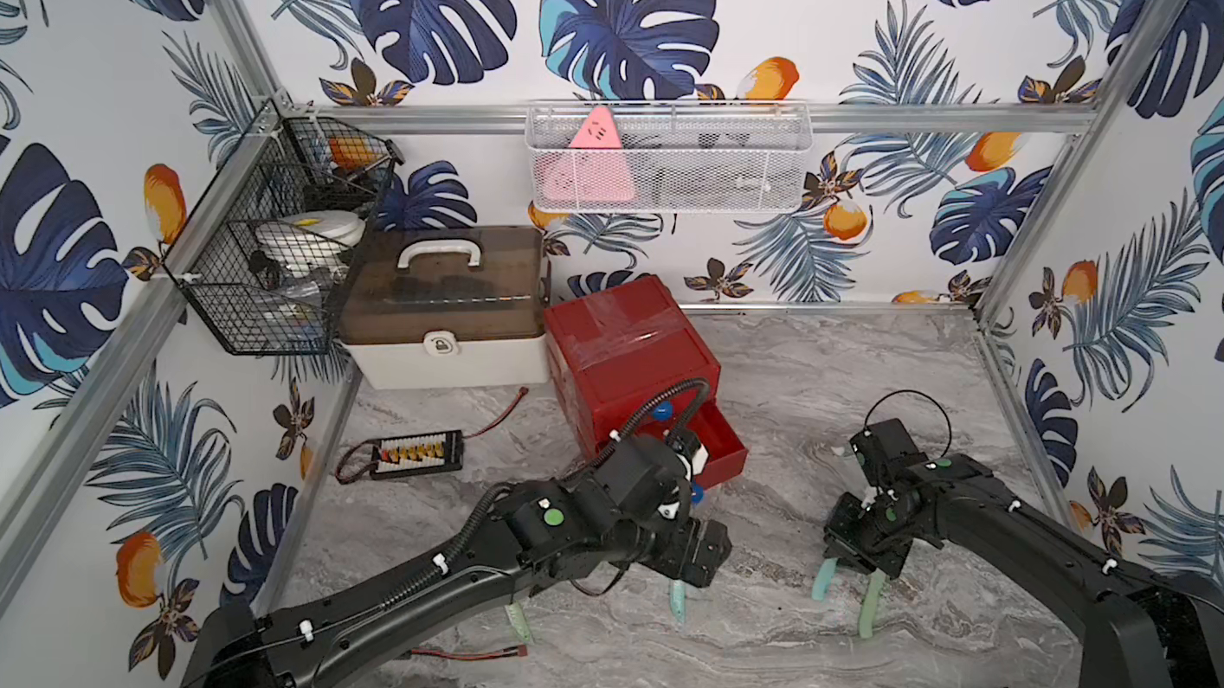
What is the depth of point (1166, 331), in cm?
84.1
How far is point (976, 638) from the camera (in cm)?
85.7
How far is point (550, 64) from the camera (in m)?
0.911
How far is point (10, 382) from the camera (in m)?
0.556
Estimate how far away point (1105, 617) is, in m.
0.440
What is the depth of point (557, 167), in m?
0.939
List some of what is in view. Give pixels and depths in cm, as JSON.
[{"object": "brown lid white storage box", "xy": [443, 307], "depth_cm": 102.1}, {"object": "black wire basket", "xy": [267, 265], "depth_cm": 84.5}, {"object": "black orange battery charger", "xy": [416, 454], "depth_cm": 101.3}, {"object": "white item in basket", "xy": [317, 245], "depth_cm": 81.7}, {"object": "red black cable", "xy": [519, 649], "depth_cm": 84.7}, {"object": "pink triangle sign", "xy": [599, 134], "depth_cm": 90.1}]
